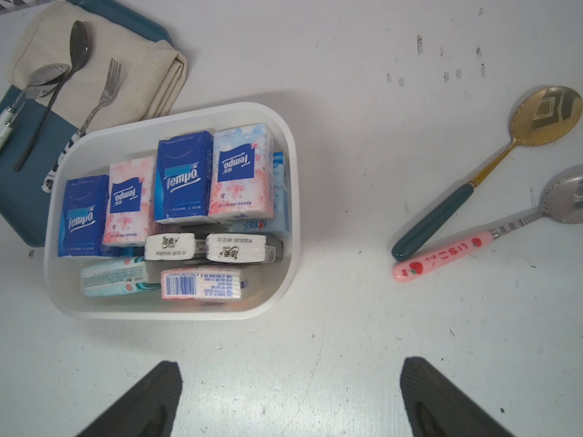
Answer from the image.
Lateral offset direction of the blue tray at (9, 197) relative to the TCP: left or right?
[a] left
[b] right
a
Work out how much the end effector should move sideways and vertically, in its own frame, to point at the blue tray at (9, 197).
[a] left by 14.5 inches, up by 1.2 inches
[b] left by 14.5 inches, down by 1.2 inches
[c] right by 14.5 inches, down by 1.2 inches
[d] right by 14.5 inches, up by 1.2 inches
b
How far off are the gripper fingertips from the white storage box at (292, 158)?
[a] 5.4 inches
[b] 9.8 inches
a
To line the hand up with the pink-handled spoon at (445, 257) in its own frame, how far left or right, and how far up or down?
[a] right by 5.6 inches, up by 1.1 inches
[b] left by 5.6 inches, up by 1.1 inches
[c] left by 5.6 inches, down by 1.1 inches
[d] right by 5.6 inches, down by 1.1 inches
d
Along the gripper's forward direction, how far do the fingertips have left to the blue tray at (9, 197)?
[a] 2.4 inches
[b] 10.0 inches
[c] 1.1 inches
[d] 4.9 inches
b
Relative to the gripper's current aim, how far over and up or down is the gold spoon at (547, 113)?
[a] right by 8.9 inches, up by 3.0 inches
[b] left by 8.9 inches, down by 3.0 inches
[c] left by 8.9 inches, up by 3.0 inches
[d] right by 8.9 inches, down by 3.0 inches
a
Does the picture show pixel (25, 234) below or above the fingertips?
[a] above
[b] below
a
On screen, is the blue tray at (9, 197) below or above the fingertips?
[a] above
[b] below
a
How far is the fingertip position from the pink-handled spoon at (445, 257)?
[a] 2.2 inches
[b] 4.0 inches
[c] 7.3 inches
c
